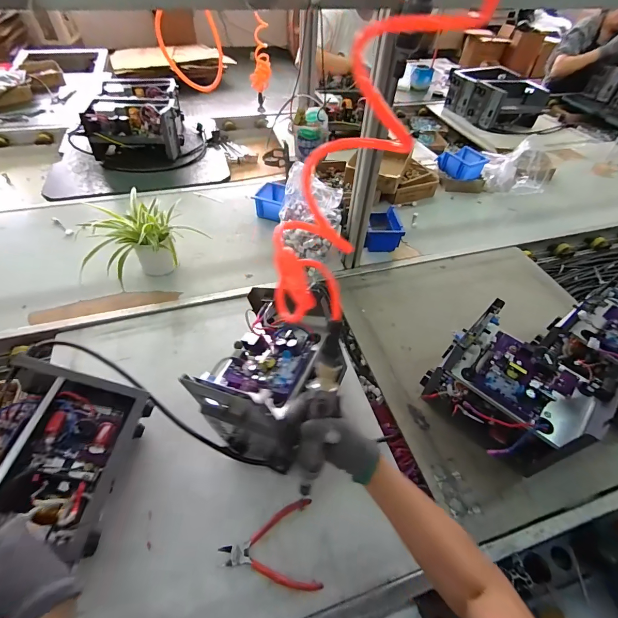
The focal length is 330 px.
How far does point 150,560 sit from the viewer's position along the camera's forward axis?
0.49 m

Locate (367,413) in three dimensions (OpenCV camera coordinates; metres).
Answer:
(0.111, 0.200, 0.640)

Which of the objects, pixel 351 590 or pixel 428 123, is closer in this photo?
pixel 351 590

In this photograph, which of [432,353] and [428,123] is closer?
[432,353]

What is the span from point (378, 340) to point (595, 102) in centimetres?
219.1

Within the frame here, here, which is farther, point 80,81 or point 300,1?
point 80,81

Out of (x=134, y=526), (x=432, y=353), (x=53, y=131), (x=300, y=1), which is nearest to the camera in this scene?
(x=300, y=1)

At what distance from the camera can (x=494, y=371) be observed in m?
0.53

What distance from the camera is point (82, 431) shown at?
0.44m

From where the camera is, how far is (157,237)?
2.535 feet

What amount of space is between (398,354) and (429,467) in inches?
9.28

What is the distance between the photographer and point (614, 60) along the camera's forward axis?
70.96 inches

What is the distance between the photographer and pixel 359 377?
0.72 meters

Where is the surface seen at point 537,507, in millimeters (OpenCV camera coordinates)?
(369, 321, 540)

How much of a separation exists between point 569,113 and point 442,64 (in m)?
0.89

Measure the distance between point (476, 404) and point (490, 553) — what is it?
0.720 feet

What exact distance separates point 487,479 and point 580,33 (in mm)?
2511

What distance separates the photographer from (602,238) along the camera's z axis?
1.08 m

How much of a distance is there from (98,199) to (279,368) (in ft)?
3.17

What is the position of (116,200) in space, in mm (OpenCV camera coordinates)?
(-635, -358, 1098)

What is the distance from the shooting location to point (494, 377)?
527 mm

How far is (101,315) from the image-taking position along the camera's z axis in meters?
0.77

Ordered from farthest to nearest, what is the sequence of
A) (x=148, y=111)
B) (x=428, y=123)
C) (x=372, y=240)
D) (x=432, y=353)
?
(x=428, y=123)
(x=148, y=111)
(x=372, y=240)
(x=432, y=353)
